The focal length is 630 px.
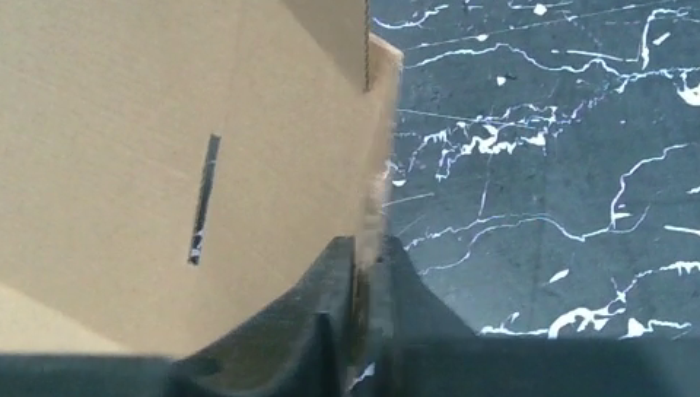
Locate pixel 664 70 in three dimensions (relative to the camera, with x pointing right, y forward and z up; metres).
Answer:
(0.162, 0.311, 0.066)

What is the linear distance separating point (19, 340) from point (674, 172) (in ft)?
0.919

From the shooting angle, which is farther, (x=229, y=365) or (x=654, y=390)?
(x=229, y=365)

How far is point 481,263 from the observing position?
0.288 m

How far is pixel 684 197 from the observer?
0.950 feet

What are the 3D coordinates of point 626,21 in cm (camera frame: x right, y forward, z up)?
(14.7, 32.2, 9.4)

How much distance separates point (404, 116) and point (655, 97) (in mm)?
127

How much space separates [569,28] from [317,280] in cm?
26.1

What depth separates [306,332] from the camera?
0.307 feet

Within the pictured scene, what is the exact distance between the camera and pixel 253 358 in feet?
0.260

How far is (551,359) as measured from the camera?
33 millimetres

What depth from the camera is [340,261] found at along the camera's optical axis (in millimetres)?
128

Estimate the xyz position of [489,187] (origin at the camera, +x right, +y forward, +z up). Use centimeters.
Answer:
(6.7, 29.9, 0.5)

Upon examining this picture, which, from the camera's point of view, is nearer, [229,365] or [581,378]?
[581,378]

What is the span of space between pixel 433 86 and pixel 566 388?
0.296 metres

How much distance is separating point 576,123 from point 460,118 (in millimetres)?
58

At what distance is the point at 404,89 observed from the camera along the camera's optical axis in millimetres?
319

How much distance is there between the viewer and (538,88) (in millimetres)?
314

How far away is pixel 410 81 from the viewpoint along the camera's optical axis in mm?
321

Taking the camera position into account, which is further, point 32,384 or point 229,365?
point 229,365
